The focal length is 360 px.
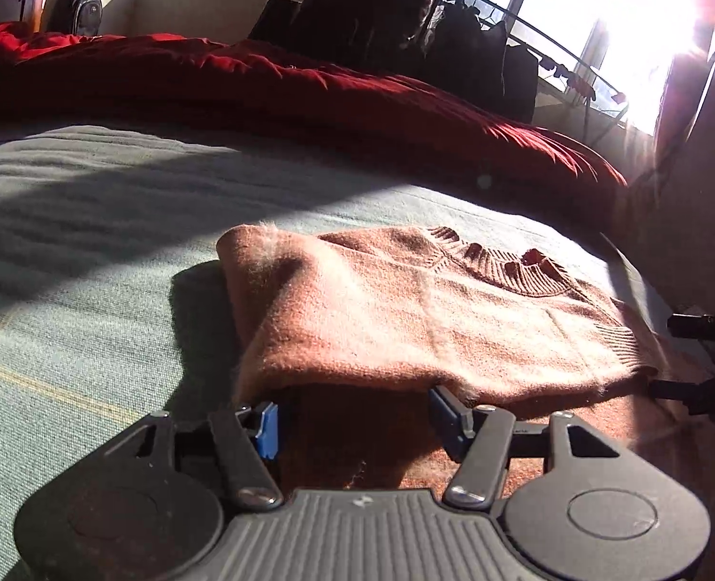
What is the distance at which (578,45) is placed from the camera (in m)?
1.836

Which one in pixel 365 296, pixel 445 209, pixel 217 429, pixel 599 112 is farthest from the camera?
pixel 599 112

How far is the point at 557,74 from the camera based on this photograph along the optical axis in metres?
1.835

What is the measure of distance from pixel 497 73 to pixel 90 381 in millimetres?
1661

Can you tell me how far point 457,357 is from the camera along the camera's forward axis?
19.3 cm

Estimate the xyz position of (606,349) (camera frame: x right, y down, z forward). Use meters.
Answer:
(0.231, 0.052, 0.268)

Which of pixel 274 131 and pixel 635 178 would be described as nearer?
pixel 274 131

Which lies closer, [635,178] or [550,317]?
[550,317]

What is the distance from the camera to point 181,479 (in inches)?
2.28

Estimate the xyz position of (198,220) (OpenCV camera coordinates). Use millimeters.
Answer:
(-130, -58, 267)

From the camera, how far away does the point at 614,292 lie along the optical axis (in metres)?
0.457

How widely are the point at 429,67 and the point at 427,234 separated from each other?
1.278 metres

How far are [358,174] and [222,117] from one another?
255 mm

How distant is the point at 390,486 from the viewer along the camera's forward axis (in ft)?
0.429

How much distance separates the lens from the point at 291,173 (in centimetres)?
40.4

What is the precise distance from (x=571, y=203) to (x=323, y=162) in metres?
0.606

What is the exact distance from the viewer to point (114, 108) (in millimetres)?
446

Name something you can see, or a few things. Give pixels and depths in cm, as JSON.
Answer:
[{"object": "red duvet", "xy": [318, 104], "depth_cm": 53.1}, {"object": "pinkish-brown sweater", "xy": [414, 319], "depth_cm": 21.2}, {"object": "bed", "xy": [79, 281], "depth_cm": 17.1}]
